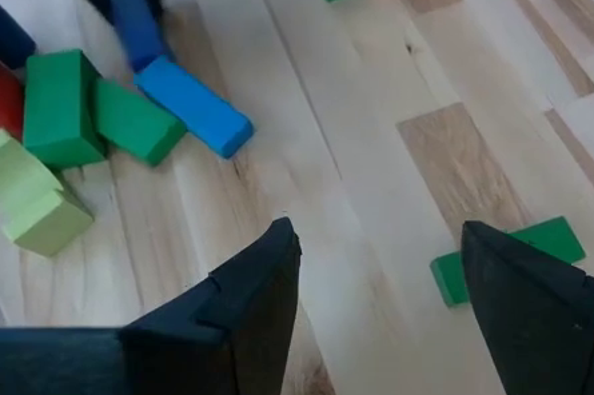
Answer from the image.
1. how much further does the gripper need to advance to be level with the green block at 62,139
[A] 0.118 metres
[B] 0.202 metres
[A] 0.118 metres
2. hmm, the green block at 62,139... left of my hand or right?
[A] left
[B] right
[A] left
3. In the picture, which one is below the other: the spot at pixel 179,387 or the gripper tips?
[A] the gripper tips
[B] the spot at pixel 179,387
[B] the spot at pixel 179,387
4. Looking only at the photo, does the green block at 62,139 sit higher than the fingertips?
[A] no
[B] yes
[B] yes
